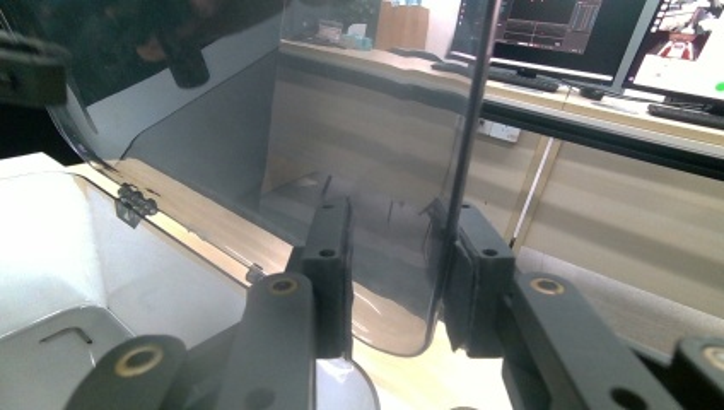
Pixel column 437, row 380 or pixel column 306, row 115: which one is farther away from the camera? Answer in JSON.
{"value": "pixel column 437, row 380"}
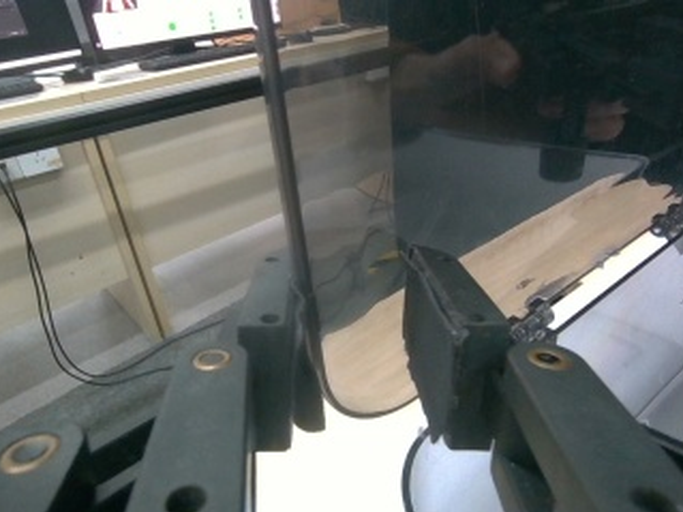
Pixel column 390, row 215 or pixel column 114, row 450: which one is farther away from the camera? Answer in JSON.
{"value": "pixel column 390, row 215"}
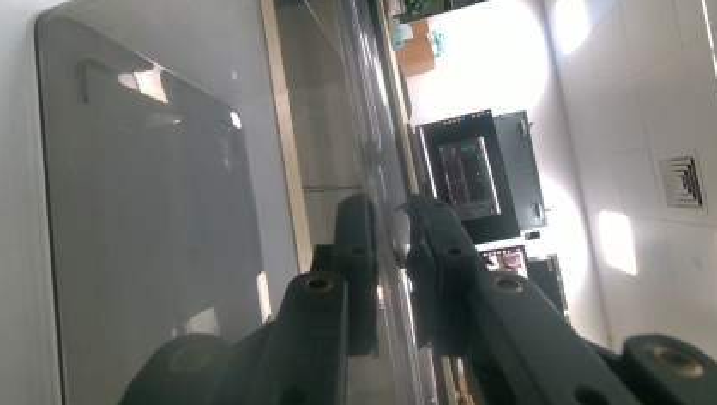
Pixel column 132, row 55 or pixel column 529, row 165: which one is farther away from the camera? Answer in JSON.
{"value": "pixel column 529, row 165"}
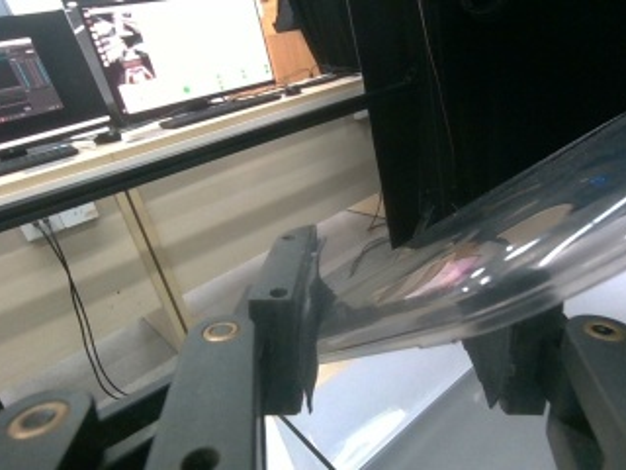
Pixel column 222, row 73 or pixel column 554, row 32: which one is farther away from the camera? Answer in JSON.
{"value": "pixel column 222, row 73"}
